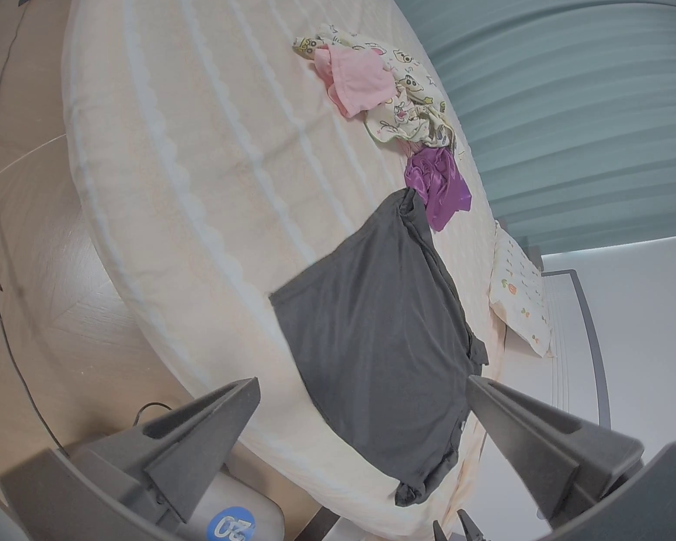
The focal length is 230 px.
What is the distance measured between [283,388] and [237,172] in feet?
0.672

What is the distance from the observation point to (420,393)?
0.344m

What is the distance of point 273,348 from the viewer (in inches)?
7.74

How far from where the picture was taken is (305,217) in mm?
242

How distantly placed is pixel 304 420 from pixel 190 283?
0.167 m

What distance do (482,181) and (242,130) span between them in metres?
1.663

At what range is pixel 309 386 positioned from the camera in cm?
20.8

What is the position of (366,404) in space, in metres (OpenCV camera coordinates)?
(0.034, 0.169, 0.256)

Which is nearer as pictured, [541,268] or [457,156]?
[457,156]

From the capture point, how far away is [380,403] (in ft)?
0.896

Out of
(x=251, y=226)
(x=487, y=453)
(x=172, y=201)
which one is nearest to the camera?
(x=172, y=201)

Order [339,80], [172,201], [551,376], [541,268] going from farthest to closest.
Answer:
[541,268] → [551,376] → [339,80] → [172,201]

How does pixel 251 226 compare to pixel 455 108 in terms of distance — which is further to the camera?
pixel 455 108

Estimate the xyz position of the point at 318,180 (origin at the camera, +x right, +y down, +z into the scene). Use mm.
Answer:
(-25, -108, 261)

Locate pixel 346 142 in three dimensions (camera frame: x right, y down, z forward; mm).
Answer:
(9, -187, 303)

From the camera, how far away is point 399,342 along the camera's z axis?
12.55 inches

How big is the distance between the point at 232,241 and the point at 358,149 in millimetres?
240

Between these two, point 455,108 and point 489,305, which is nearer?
point 489,305

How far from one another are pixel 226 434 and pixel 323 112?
347mm

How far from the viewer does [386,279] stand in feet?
1.027

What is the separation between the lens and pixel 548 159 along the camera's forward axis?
96.8 centimetres

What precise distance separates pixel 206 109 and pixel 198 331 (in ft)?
0.662

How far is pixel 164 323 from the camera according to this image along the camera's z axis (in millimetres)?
148
